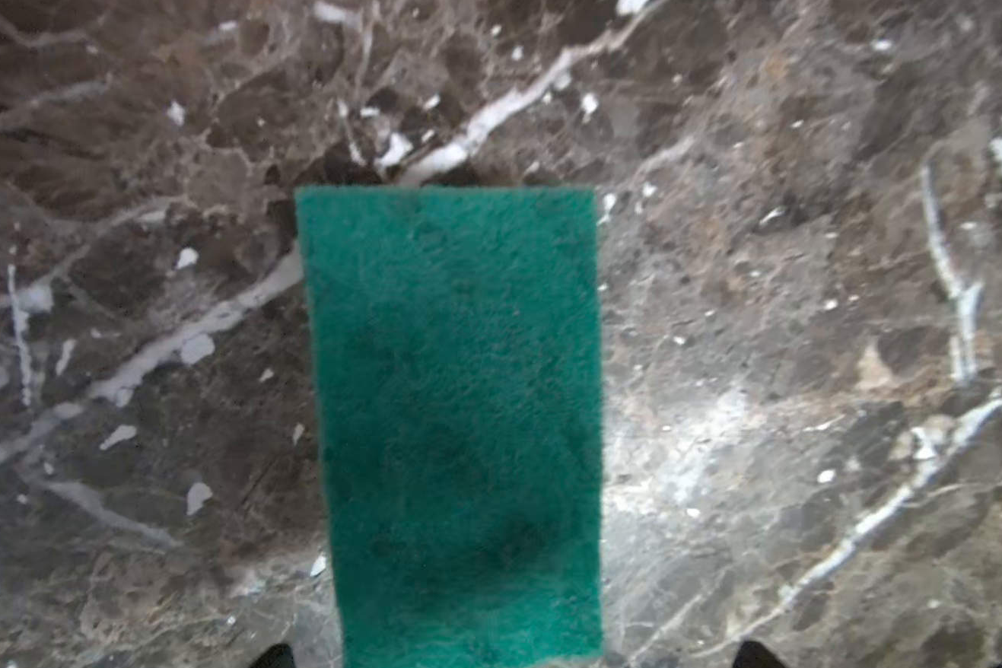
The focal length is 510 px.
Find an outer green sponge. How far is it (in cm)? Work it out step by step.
Pixel: (450, 281)
Opposite edges: (322, 446), (600, 424)
Size in pixels = √((600 - 322)² + (446 - 424)²) = 279 px
True size ≈ 6.8 cm
Depth = focal length · true size / size in pixels = 510 · 6.8 / 279 = 12.4 cm
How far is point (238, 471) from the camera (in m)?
0.133
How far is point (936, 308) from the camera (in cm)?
17.0
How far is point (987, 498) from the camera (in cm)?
18.6
